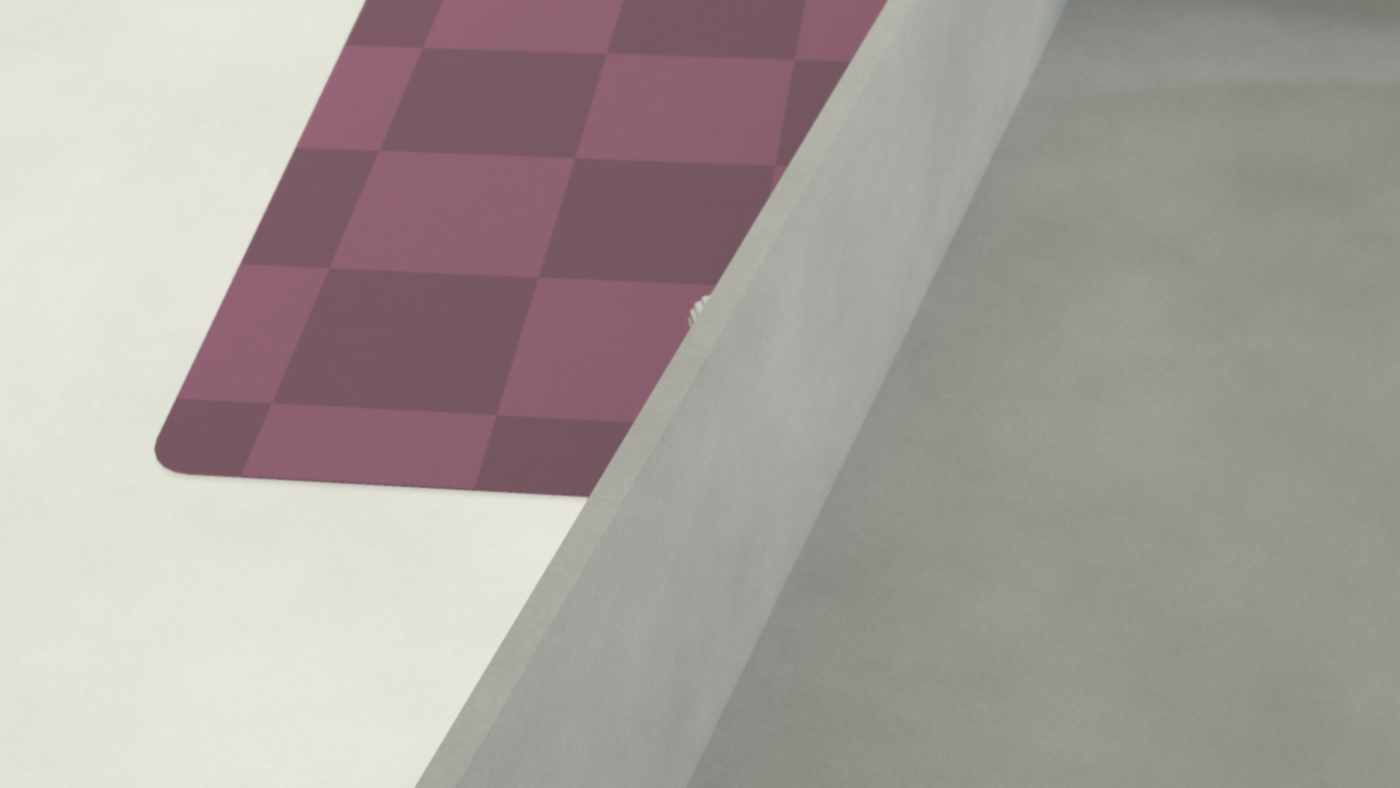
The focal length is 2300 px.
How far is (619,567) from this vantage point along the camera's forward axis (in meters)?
0.304

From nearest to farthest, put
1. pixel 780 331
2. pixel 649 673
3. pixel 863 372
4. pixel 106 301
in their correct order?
pixel 649 673, pixel 780 331, pixel 863 372, pixel 106 301

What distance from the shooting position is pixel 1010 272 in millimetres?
456

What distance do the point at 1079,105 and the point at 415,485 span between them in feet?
0.583

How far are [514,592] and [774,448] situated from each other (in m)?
0.058

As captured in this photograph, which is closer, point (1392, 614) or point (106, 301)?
point (1392, 614)

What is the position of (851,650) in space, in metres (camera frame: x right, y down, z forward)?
(0.025, 0.042, 0.377)

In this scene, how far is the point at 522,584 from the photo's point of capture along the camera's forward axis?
0.397m

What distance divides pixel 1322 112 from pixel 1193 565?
148mm

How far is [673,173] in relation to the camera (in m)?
0.493

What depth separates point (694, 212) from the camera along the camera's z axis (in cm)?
48.1

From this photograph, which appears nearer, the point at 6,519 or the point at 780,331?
the point at 780,331

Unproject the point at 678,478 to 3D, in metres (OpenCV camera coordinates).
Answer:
(-0.003, 0.012, 0.321)

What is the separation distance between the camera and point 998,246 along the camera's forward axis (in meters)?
0.463

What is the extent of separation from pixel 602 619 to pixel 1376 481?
6.59 inches

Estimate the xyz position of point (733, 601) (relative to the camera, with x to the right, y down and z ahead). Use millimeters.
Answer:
(5, 33, 361)

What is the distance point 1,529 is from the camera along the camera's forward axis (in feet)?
1.356

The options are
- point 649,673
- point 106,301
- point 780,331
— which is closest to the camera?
point 649,673

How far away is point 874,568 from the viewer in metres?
0.392

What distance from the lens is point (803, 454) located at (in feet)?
1.263

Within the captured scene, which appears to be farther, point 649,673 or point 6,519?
point 6,519

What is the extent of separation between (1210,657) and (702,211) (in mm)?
158
